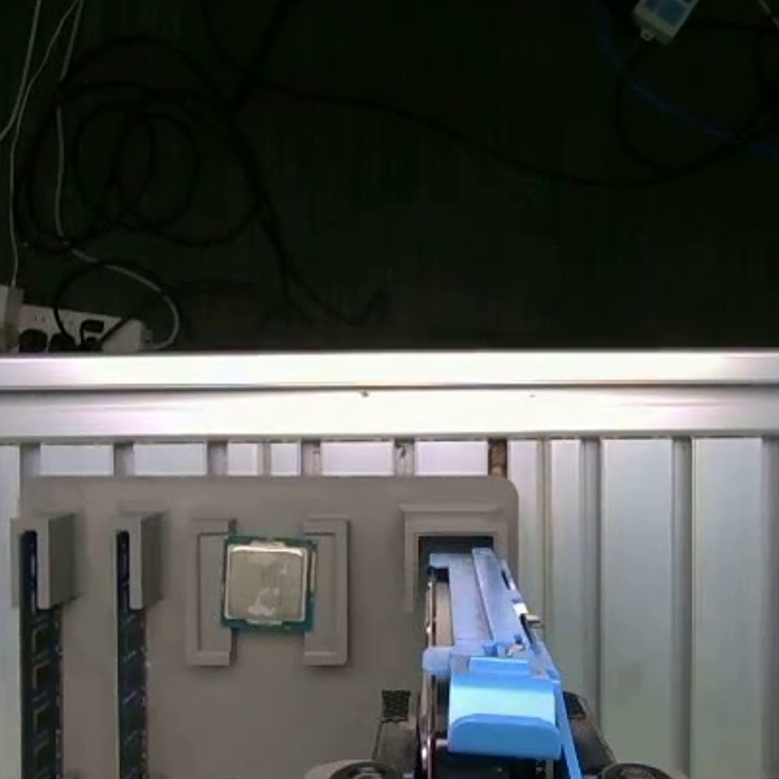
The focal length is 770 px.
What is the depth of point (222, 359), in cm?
32.4
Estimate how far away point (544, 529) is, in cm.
33.0
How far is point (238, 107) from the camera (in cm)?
114.7
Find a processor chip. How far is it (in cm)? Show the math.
Location: (270, 573)
Opposite edges: (266, 627), (270, 538)
Span in the image = sqrt((270 - 266)^2 + (627 - 538)^2) = 89 px
Real span: about 3.6 cm
Distance from the camera = focal length * real span / span in the image = 770 * 3.6 / 89 = 31.1 cm
